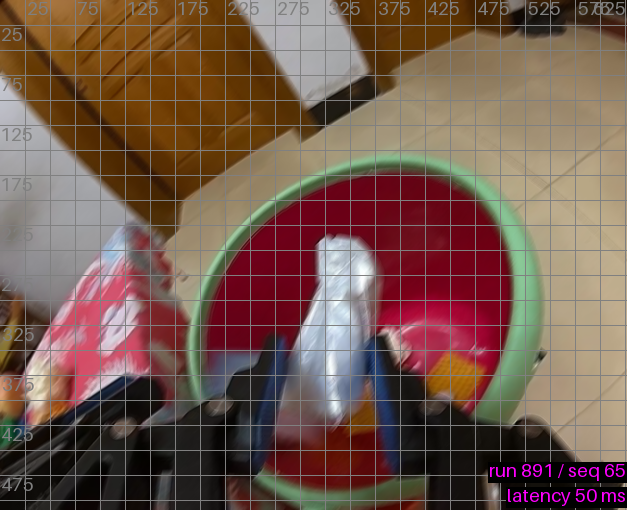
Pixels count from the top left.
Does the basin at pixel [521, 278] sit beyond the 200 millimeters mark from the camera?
no

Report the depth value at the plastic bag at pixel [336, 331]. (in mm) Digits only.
114

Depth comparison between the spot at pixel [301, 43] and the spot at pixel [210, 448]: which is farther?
spot at pixel [301, 43]

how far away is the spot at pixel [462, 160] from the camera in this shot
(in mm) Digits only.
942

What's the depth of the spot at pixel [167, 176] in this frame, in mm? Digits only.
1678

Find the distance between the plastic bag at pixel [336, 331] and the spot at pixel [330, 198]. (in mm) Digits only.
177

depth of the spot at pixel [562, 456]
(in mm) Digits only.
48

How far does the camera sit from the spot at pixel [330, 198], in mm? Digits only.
274

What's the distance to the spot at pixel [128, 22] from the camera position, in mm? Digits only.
1061

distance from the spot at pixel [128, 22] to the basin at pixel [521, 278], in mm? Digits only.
1748

